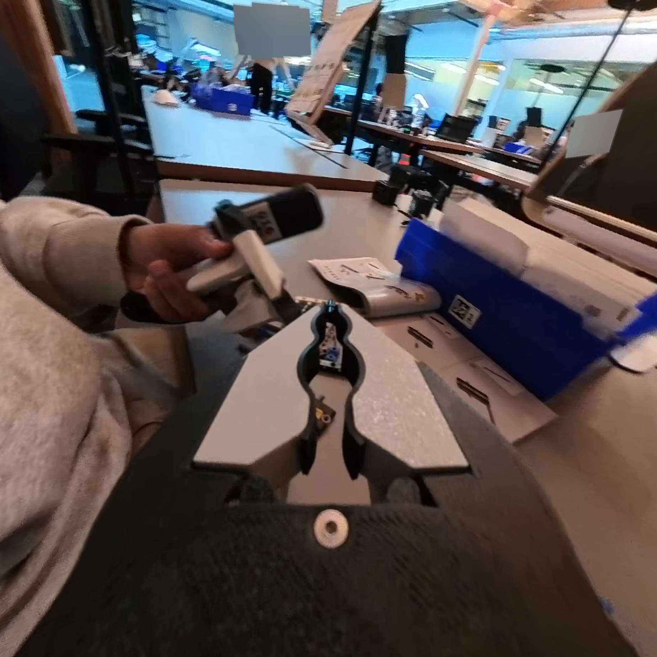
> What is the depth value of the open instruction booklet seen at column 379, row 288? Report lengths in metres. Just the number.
0.37
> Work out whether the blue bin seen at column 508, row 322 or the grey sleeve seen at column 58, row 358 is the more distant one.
blue bin
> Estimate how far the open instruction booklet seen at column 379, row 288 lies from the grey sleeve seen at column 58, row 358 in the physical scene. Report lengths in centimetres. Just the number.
31
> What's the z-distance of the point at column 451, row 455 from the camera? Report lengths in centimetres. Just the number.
7
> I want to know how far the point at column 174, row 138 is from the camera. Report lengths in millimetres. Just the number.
884
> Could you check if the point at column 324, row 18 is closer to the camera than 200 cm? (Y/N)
N.
